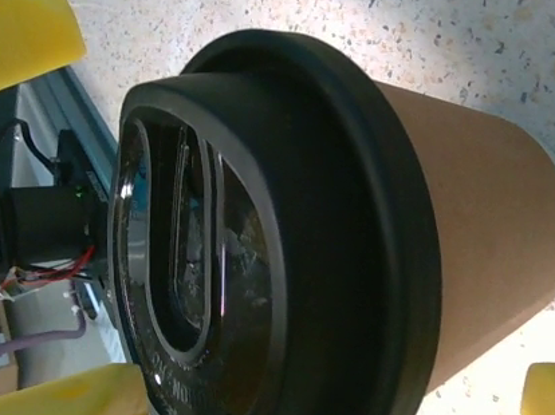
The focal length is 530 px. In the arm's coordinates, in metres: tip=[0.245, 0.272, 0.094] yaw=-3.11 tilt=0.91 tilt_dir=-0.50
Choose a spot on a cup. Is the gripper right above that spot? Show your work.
Cup: pixel (484, 230)
Going straight down, the gripper lands at: (332, 388)
Gap right in the picture ≈ 0.014 m
Gap up in the picture ≈ 0.027 m
Picture right, in the arm's axes = (cos(yaw), sin(yaw)) = (cos(-3.11), sin(-3.11)) = (-1.000, -0.032)
Picture up, in the arm's axes = (-sin(yaw), cos(yaw)) = (0.032, -1.000)
Move = gap right × picture right + gap up × picture up = 0.014 × (-1.000, -0.032) + 0.027 × (0.032, -1.000) = (-0.013, -0.027) m
Goal = tip + move = (0.245, 0.272) + (-0.013, -0.027) = (0.232, 0.245) m
Distance to move = √((-0.013)² + (-0.027)²) = 0.030 m
Lined up (within 0.02 m)? 0.030 ≥ 0.02, so no
